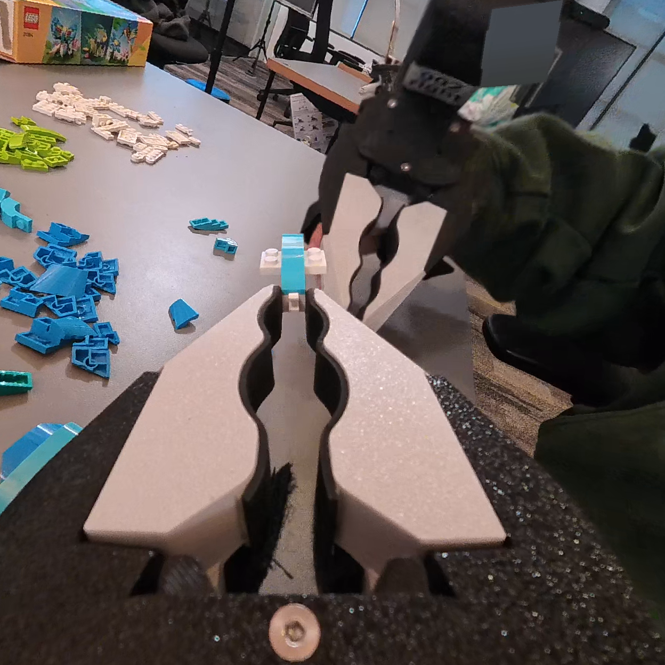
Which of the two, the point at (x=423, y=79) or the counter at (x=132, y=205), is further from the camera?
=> The counter at (x=132, y=205)
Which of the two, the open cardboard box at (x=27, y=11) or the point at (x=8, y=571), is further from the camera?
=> The open cardboard box at (x=27, y=11)
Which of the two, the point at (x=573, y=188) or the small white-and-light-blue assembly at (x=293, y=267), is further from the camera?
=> The point at (x=573, y=188)
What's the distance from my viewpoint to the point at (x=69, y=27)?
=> About 473 millimeters
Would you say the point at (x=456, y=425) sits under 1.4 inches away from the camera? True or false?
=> False
